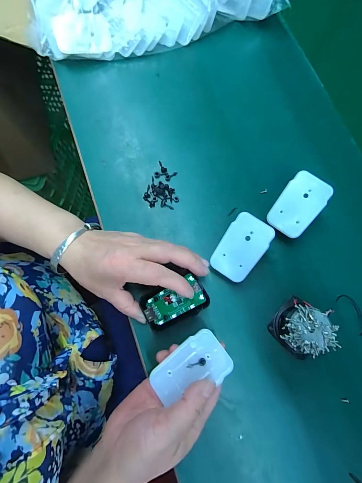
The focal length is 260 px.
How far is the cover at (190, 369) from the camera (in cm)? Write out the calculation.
Edges: (156, 395), (224, 348)
Physical span ~ 7.5 cm
Apparent span = sqrt((224 - 156)**2 + (395 - 348)**2) = 83 px
Distance from the camera = focal length * physical span / apparent span = 260 * 7.5 / 83 = 23.5 cm
